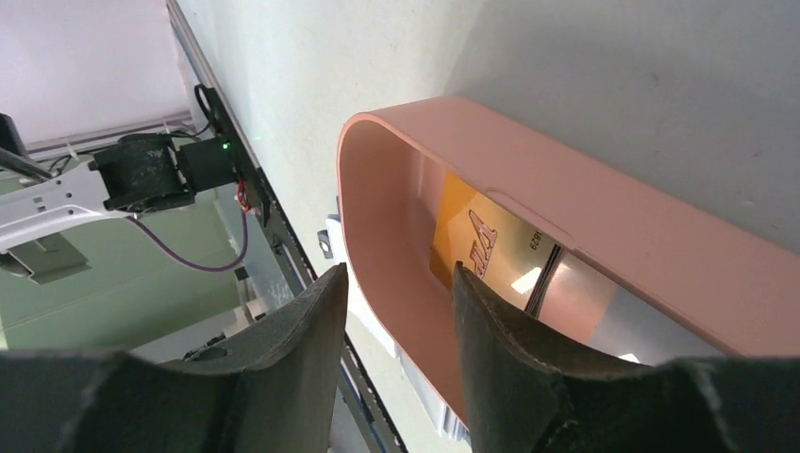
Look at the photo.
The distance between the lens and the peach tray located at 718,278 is 7.9 cm.
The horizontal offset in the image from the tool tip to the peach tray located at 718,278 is 6.3 cm to the right.
